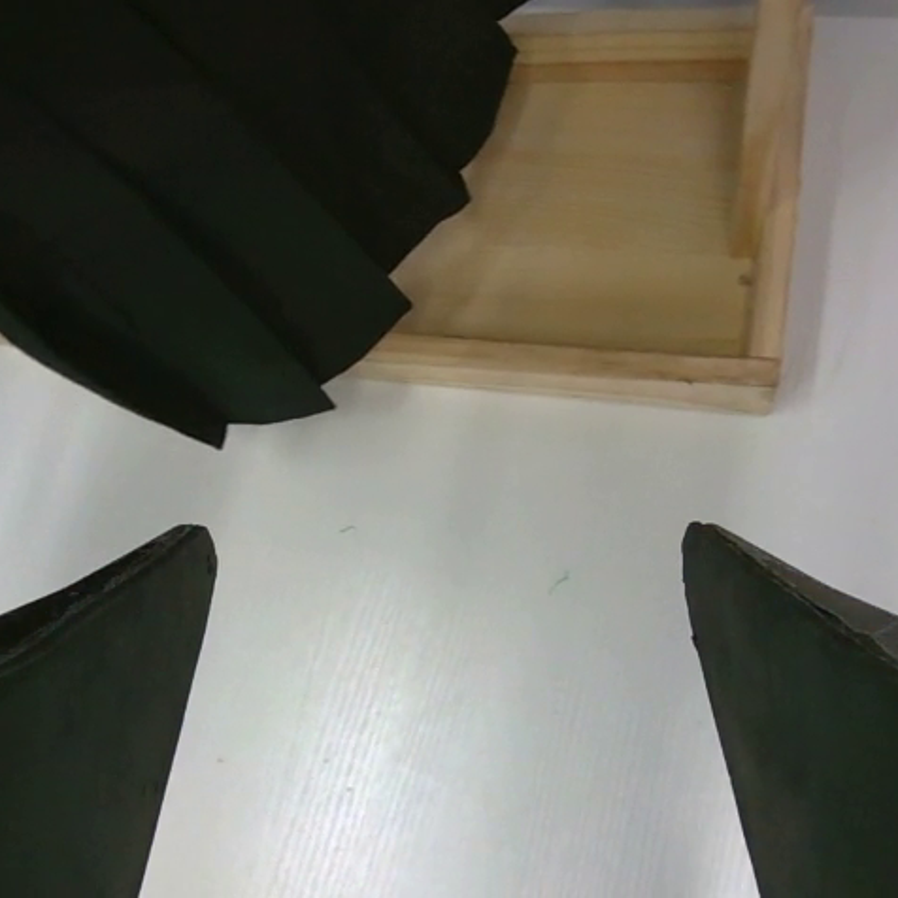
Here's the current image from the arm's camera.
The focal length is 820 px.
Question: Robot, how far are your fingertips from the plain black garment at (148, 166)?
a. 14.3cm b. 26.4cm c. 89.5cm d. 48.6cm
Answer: b

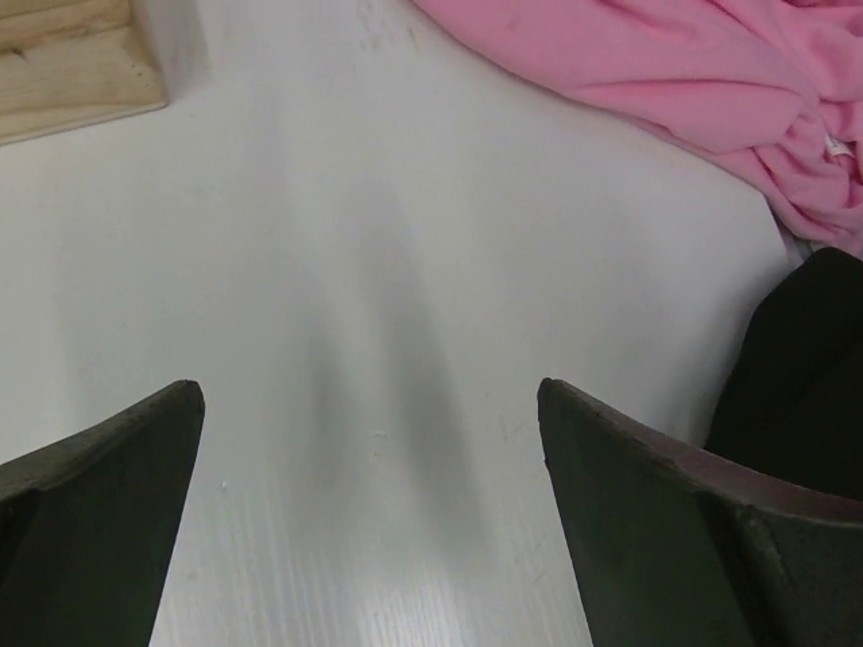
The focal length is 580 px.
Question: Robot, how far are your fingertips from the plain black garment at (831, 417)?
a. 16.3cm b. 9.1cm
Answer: a

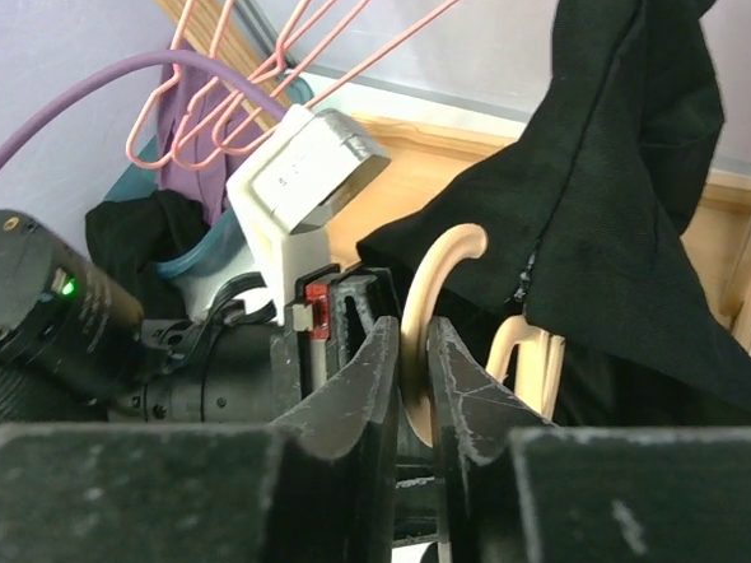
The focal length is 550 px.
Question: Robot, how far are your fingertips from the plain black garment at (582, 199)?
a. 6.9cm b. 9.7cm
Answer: b

